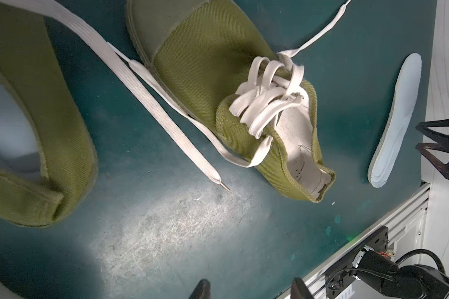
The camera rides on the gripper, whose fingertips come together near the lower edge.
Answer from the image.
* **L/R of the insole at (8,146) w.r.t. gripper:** Left
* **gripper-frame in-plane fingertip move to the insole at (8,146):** 163mm to the left; 42mm up
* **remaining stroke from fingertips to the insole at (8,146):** 72mm
